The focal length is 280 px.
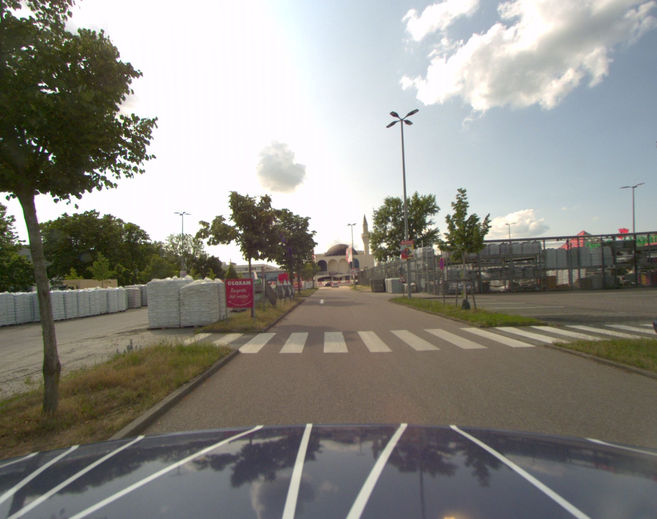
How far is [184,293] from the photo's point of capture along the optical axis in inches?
384

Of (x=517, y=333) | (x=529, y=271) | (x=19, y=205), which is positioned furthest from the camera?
(x=529, y=271)

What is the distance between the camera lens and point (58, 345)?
8.75m

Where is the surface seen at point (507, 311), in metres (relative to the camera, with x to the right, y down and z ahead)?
(8.06, 2.43, 13.18)

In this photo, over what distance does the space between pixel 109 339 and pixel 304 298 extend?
20324 millimetres

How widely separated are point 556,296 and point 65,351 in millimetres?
27772

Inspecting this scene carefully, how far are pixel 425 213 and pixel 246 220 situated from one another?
6379cm

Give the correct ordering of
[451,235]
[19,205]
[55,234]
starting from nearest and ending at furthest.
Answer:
[19,205] → [451,235] → [55,234]

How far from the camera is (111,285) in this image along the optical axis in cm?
4113

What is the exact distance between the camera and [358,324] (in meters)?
10.7

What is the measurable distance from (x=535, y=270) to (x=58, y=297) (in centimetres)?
3554

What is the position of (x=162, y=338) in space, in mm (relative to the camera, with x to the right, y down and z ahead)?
(-5512, 2597, 8687)

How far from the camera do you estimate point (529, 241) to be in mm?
26042

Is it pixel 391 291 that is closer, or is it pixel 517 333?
pixel 517 333

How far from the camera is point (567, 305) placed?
15.1 meters

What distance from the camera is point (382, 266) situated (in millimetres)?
49686

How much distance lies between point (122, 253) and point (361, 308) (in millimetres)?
73639

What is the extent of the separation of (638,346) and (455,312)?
5813mm

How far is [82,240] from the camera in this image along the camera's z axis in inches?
2564

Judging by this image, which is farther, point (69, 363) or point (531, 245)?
point (531, 245)

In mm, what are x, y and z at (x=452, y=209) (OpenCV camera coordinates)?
(4979, -1991, 11970)

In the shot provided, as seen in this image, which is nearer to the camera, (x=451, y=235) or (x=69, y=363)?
(x=69, y=363)

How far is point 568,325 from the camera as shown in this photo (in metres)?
9.52
